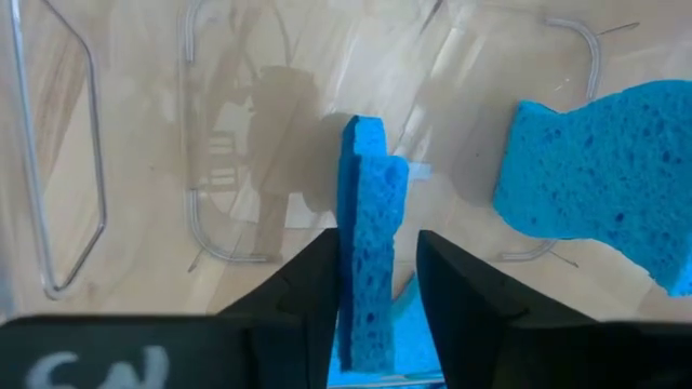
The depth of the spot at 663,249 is 4.5 in.
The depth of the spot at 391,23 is 7.0 in.
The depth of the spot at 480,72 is 7.6 in.
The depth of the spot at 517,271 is 8.9 in.
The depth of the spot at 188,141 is 6.8 in.
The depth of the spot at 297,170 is 7.4 in.
